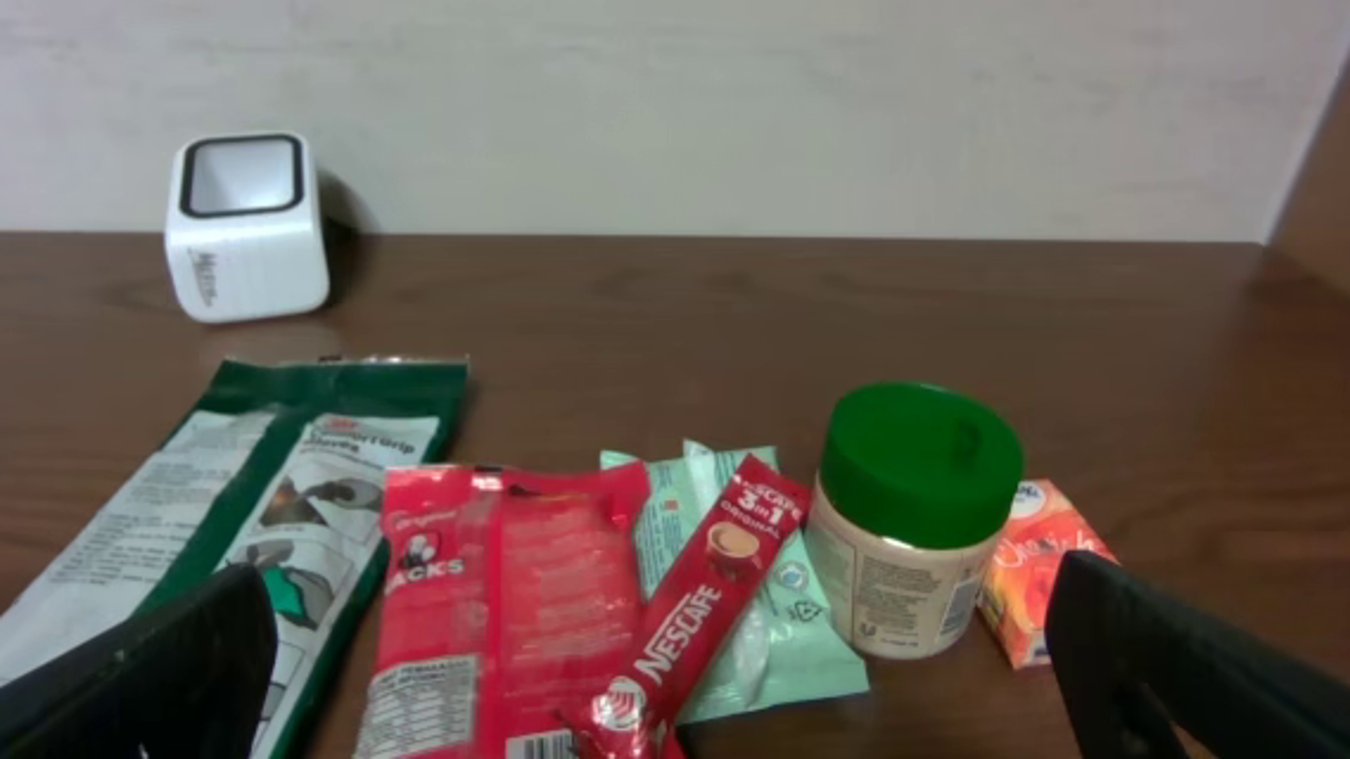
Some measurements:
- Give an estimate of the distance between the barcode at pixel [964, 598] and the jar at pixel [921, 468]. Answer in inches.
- Measured point to point, the barcode at pixel [964, 598] and the jar at pixel [921, 468] are 2.2 inches apart.
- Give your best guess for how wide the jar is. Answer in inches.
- The breadth of the jar is about 2.3 inches.
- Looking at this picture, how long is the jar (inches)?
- At full length, the jar measures close to 3.9 inches.
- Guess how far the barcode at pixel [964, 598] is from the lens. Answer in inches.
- The range from the camera to the barcode at pixel [964, 598] is 10.6 inches.
